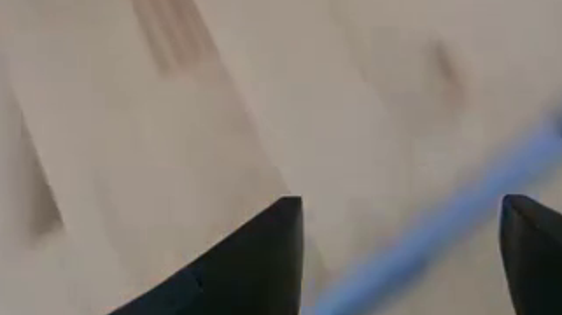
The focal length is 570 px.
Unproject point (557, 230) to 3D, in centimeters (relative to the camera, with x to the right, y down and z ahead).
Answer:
(4.3, 1.1, 8.4)

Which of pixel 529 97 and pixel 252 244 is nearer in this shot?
pixel 252 244

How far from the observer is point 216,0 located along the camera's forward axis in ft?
0.76

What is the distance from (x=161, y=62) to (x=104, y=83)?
28mm

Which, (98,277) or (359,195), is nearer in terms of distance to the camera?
(359,195)

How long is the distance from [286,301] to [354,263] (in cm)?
11.6

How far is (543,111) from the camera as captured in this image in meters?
0.18

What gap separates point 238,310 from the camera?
6.7 centimetres

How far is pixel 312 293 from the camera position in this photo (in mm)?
207

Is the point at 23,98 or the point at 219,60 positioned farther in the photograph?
the point at 23,98

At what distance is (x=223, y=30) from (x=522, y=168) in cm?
12.6

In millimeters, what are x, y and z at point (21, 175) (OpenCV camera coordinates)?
(-111, 7, 260)

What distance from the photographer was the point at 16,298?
0.838 feet

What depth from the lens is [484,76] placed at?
0.19 metres

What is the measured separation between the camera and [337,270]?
20.4 cm

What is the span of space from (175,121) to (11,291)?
0.339 feet

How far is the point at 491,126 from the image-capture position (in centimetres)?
18.7

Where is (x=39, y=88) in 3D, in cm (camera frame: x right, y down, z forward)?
(-10.5, -3.1, 26.0)

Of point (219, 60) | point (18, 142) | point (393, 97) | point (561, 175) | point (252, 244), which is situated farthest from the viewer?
point (18, 142)

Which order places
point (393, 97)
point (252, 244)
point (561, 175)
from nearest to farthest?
point (252, 244)
point (561, 175)
point (393, 97)

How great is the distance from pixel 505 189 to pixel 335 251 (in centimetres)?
6.3

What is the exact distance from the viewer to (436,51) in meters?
0.20

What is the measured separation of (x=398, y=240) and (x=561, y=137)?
6.5 cm
